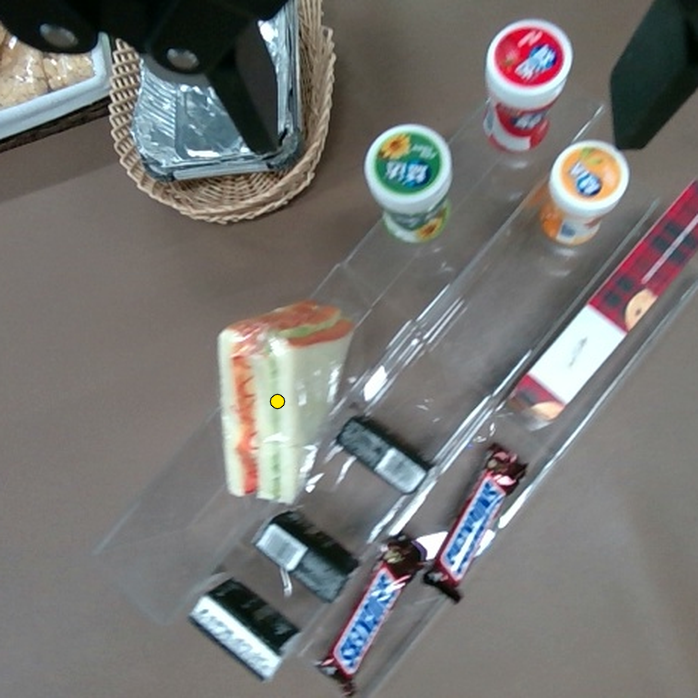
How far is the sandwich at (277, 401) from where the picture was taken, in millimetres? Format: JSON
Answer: {"result_mm": 349}
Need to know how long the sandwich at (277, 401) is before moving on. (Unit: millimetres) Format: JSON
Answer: {"result_mm": 145}
